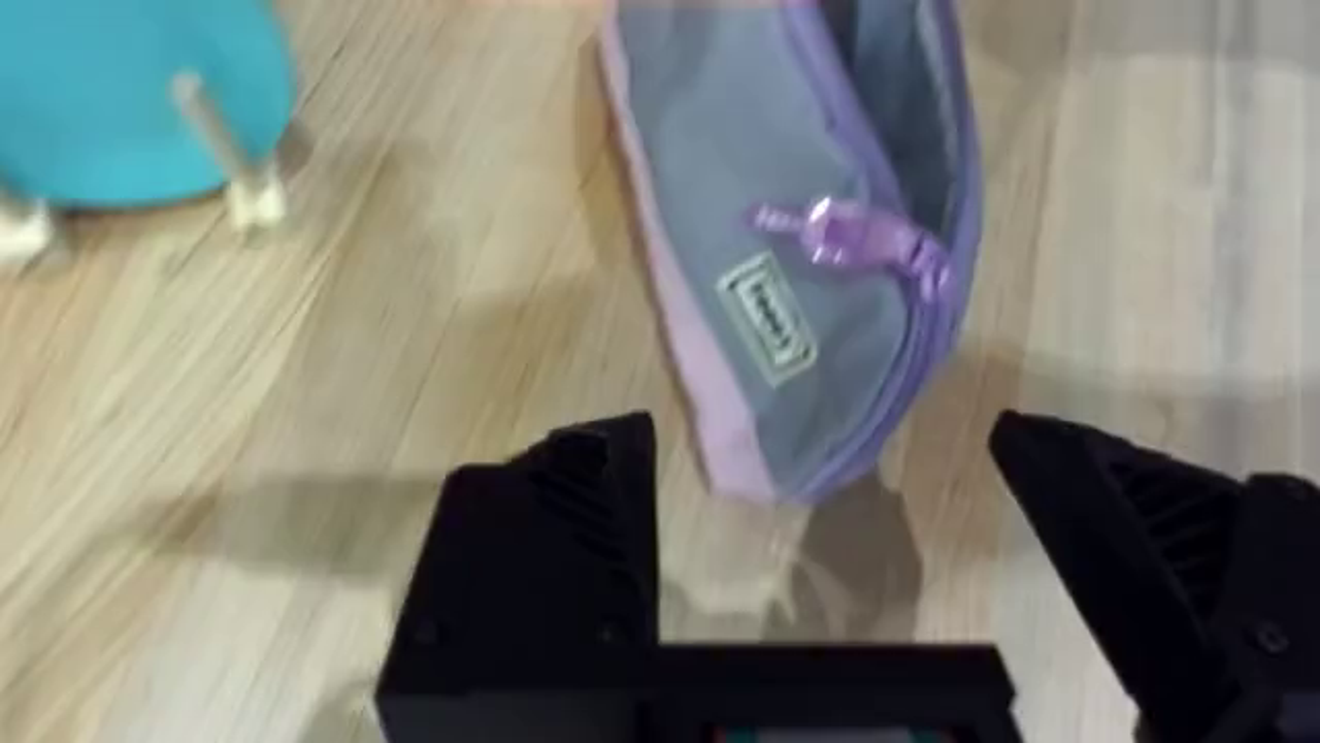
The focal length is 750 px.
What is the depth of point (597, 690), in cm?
10.7
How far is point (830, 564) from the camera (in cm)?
28.0
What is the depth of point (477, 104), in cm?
29.7
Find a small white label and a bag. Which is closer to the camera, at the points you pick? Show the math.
Small white label: at (764, 308), depth ≈ 24.6 cm
Bag: at (790, 102), depth ≈ 22.3 cm
Depths: 22.3 < 24.6
Closer to the camera: bag
